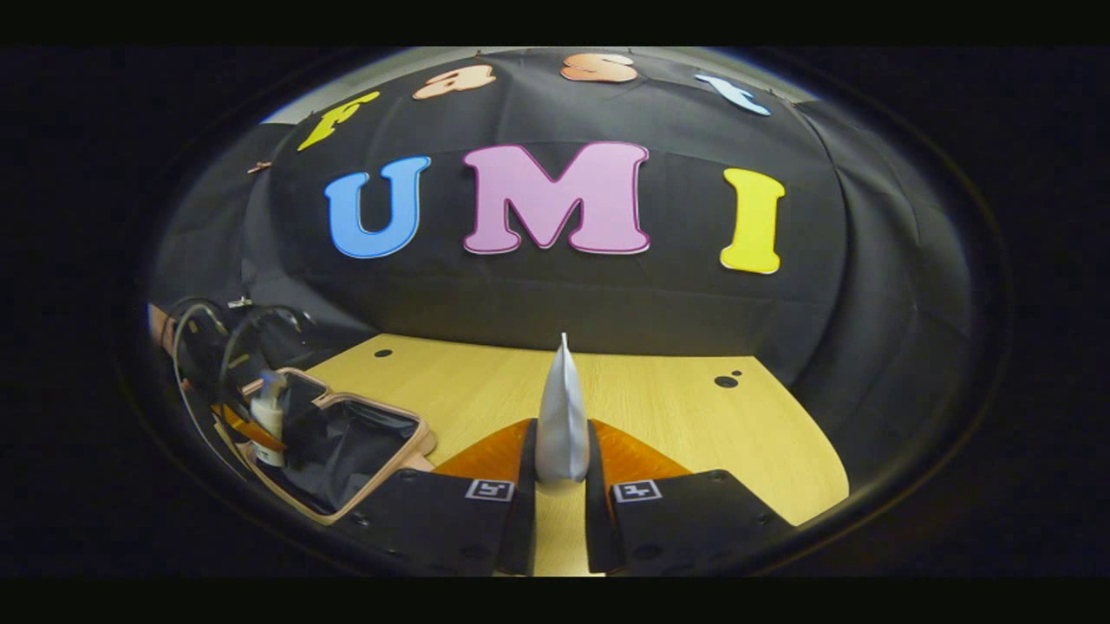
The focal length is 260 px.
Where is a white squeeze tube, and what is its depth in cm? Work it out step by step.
Pixel: (560, 430)
Edges: (540, 413), (584, 413)
Size in the image = 584 - 540 = 44 px
Real size: about 1.9 cm
Depth = focal length * real size / size in the image = 260 * 1.9 / 44 = 11.2 cm
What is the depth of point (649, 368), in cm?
56.3
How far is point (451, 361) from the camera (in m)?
0.592
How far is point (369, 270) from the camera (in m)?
0.575
